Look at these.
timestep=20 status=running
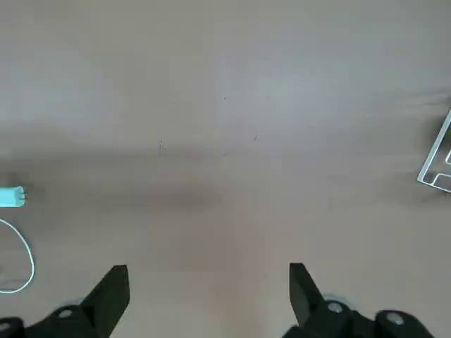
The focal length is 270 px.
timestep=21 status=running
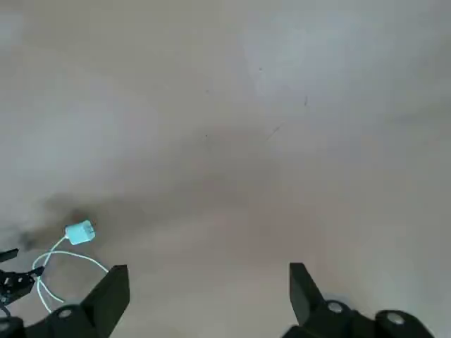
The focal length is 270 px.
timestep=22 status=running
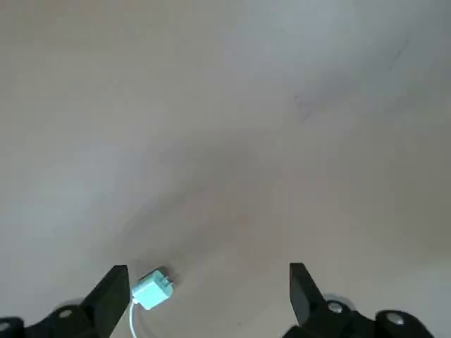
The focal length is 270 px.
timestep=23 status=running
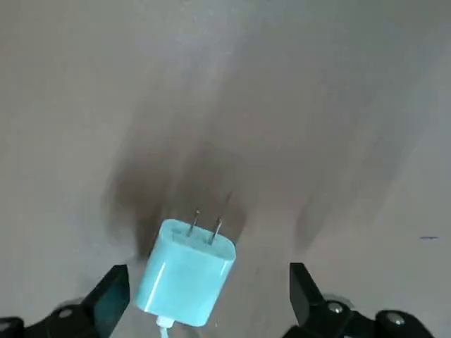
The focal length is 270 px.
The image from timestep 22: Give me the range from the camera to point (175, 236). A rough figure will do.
Approx. 40cm.

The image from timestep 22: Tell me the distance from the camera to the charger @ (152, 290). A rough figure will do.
Approx. 40cm.

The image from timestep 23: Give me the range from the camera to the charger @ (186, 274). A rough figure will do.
Approx. 14cm.

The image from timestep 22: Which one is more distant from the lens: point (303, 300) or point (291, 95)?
Point (291, 95).

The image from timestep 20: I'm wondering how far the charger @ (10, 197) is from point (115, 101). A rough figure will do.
Approx. 30cm.

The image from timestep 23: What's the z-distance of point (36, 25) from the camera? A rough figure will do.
Approx. 13cm.

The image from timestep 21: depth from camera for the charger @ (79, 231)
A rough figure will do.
Approx. 57cm.

